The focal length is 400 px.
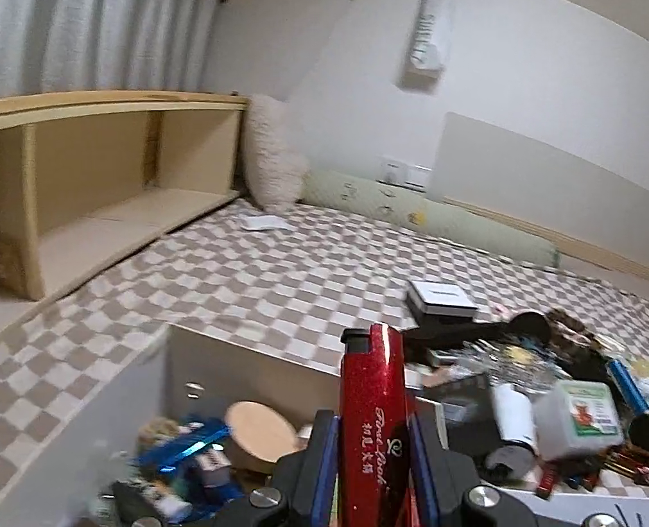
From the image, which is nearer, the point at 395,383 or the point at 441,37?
the point at 395,383

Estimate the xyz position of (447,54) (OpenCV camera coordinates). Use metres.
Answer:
(0.384, -0.717, 1.151)

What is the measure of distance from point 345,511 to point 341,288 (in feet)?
2.223

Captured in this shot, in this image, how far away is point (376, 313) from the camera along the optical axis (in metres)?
0.712

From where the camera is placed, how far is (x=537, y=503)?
1.090ft

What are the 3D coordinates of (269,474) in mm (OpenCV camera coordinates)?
(-48, 164, 279)

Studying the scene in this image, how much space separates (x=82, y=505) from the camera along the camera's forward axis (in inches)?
8.41

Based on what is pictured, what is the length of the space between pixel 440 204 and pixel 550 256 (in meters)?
0.419

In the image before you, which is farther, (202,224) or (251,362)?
(202,224)

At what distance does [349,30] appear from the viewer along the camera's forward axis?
1.189 meters

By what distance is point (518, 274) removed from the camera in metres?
1.057

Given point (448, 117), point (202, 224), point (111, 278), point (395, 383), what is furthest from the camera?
point (448, 117)

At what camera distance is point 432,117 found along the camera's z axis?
124.1 centimetres

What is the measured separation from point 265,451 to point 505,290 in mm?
827

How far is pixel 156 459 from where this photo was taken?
236 millimetres

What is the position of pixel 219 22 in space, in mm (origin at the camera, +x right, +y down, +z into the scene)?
(-412, -913, 1245)

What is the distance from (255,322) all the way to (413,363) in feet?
0.830

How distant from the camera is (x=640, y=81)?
99.4cm

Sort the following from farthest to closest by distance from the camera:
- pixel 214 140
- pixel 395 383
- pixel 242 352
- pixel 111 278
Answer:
pixel 214 140
pixel 111 278
pixel 242 352
pixel 395 383

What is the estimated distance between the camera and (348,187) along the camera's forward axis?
1255mm

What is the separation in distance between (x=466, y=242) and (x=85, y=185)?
3.590 ft

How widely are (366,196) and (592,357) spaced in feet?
2.817

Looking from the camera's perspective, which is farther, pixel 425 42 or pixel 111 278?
pixel 425 42
